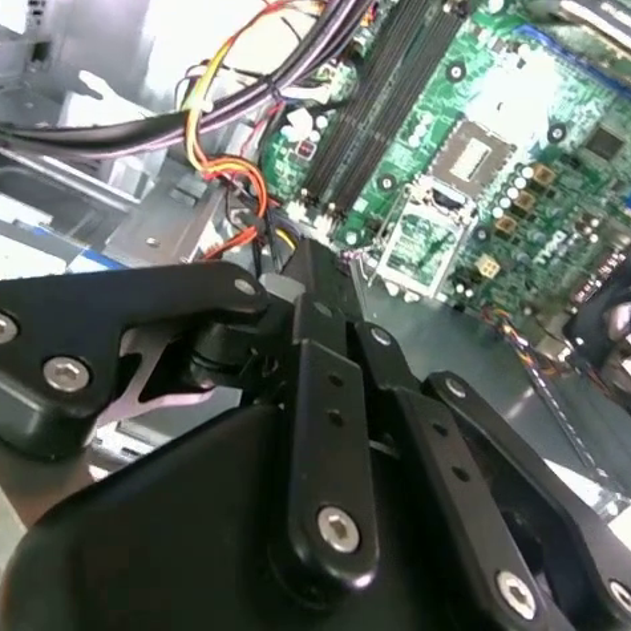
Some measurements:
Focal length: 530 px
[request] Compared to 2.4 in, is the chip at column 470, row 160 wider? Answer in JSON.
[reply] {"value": false}
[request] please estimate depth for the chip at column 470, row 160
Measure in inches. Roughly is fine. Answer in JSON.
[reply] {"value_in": 13}
